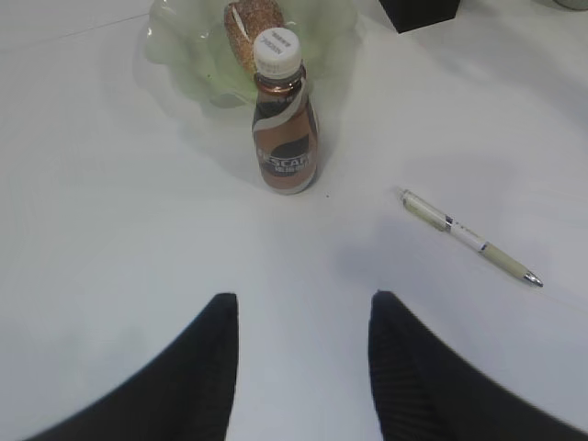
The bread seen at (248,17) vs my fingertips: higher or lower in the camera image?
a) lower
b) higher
b
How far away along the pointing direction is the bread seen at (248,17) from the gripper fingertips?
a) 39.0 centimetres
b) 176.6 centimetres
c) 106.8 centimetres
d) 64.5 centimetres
a
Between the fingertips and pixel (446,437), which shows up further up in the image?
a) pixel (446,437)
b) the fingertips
b
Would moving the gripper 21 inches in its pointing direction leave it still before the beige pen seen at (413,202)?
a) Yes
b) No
b
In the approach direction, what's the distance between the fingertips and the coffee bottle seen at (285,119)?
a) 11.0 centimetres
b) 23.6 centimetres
b
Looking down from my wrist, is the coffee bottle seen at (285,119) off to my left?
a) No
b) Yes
b
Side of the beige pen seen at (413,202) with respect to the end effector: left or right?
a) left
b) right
b
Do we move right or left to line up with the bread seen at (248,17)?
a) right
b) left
b
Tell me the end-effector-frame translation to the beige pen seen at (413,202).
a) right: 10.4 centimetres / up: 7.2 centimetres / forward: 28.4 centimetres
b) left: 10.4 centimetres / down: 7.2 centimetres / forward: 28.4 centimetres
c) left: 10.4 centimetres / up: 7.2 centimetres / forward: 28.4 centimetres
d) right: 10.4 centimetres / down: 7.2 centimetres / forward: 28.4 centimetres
d
